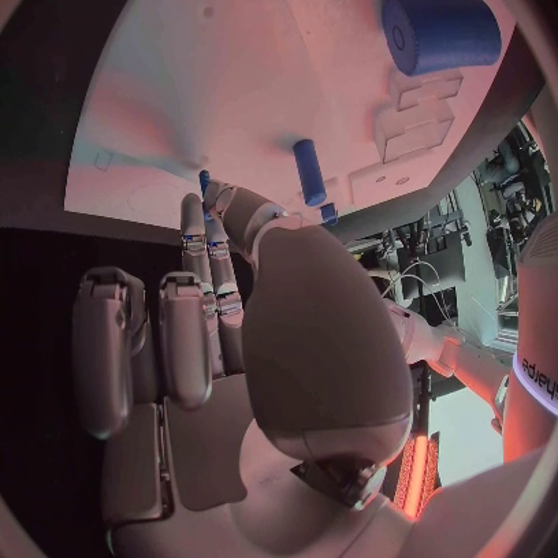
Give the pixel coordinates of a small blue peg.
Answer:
(204, 183)

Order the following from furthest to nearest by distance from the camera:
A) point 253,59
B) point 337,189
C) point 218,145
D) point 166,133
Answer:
point 337,189, point 218,145, point 166,133, point 253,59

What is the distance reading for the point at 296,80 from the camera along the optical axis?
8.3 cm

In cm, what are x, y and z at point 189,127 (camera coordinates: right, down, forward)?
(-5.7, -7.9, 9.4)

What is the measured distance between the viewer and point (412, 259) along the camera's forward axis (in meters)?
0.766

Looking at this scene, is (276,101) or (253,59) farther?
(276,101)

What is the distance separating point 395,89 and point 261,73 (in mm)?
89

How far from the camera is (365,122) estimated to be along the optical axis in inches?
4.86

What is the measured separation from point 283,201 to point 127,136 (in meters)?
0.193

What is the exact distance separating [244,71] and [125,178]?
118 mm

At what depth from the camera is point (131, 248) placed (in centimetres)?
24.1

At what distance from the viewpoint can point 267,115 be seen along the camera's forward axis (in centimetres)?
10.5

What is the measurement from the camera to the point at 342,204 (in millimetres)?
282

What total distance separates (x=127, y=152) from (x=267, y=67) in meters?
0.104

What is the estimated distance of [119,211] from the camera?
0.144m

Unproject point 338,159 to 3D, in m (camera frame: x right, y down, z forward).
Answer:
(0.064, -0.098, 0.170)

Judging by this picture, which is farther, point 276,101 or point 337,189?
point 337,189

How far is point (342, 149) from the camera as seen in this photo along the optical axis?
15.6 centimetres
